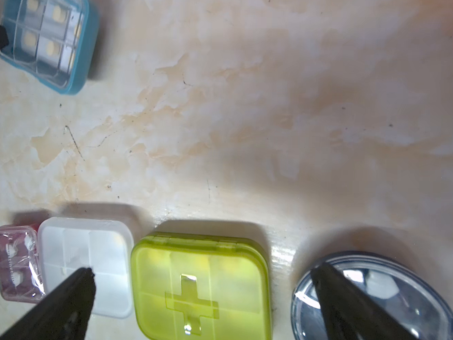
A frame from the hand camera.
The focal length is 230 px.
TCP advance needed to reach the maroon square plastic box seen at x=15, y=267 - 88 millimetres
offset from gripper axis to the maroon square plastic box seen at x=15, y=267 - Left: 186 millimetres, then down: 106 millimetres
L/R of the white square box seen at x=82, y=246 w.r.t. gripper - Left
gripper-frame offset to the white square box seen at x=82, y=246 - Left: 100 millimetres, then down: 59 millimetres, then forward: 70 millimetres
